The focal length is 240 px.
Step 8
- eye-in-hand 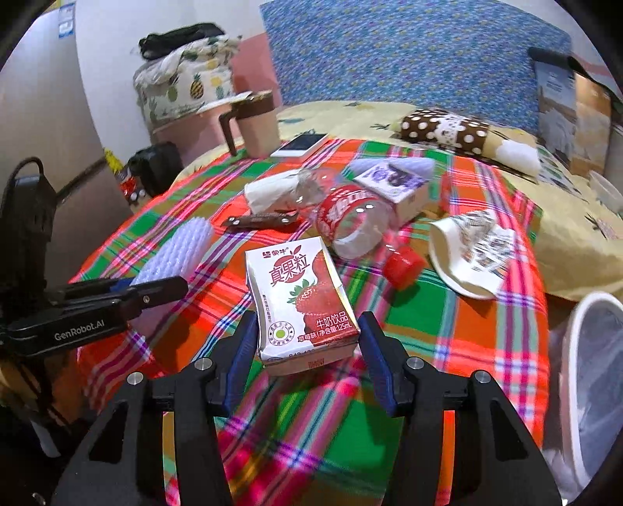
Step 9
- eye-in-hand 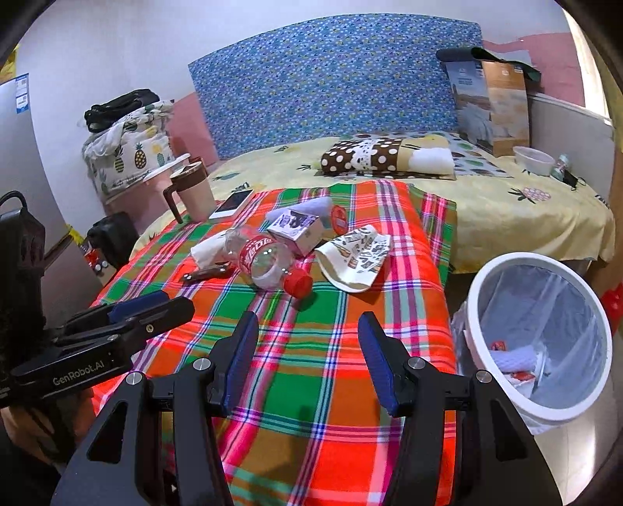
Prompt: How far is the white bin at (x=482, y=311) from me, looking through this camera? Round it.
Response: approx. 11 inches

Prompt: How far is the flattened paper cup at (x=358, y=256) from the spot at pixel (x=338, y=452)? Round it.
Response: approx. 8 inches

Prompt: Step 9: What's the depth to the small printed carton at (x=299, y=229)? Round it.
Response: approx. 13 inches

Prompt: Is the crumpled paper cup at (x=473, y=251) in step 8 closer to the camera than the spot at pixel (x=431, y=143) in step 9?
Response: yes

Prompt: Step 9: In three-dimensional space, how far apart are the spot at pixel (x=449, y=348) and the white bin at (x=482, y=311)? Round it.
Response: approx. 6 inches

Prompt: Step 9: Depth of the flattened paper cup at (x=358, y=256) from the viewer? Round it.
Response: approx. 11 inches

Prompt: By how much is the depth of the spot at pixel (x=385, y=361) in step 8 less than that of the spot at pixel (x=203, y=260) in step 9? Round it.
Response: 11 inches

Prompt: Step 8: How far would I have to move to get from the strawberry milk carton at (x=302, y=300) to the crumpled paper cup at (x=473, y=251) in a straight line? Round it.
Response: approx. 6 inches

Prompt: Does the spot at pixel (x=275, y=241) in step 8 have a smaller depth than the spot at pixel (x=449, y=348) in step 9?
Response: no

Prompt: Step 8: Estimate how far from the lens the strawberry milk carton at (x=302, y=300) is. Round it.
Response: approx. 5 inches

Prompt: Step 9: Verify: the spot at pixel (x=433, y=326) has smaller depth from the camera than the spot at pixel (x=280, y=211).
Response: yes

